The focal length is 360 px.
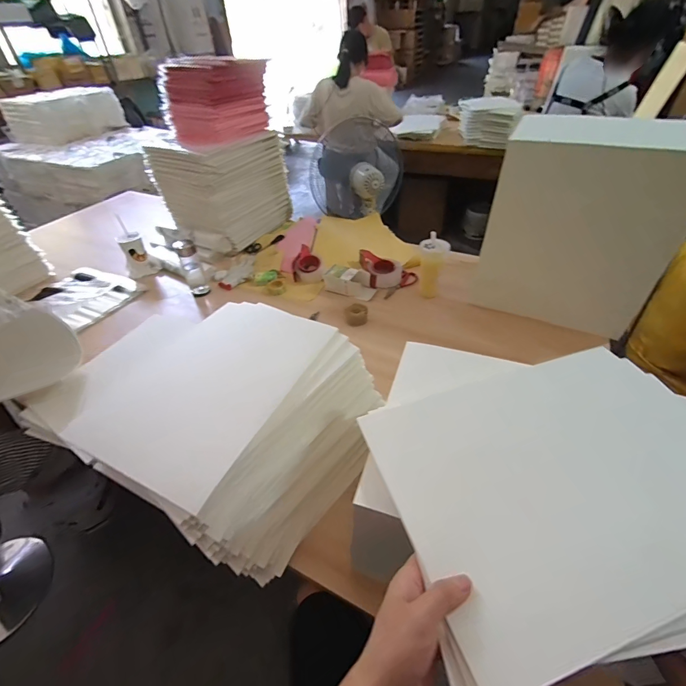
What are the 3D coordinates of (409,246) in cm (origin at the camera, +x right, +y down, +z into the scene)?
(27.3, -39.6, 147.8)

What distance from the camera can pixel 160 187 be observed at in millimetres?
1313

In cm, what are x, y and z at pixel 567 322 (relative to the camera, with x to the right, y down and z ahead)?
(73.0, -6.7, 116.6)

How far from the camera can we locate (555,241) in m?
1.024

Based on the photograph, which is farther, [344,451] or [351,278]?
[351,278]

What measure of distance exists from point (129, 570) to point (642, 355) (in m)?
2.324

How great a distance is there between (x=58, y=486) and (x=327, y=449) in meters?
1.154

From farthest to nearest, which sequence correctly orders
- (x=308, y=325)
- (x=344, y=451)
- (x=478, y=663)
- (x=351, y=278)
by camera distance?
1. (x=351, y=278)
2. (x=308, y=325)
3. (x=344, y=451)
4. (x=478, y=663)

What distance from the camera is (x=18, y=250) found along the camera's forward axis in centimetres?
125.2

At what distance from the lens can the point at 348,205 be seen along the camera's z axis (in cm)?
259.6

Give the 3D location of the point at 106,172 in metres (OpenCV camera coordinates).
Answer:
(-1.393, -1.001, 2.113)

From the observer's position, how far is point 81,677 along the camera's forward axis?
1.178 m

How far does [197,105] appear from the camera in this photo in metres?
1.159

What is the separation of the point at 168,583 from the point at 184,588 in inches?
2.40

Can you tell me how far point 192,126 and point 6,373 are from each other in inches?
36.42

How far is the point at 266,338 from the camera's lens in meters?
0.803

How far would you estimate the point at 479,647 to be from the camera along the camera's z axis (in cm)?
30.5

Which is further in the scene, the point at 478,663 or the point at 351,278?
the point at 351,278

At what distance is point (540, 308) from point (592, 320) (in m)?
0.150

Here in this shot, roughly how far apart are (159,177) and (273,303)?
619 mm

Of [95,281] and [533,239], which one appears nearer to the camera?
[533,239]

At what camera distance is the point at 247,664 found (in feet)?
3.995

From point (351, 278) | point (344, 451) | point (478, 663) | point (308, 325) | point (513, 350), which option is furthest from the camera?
point (351, 278)
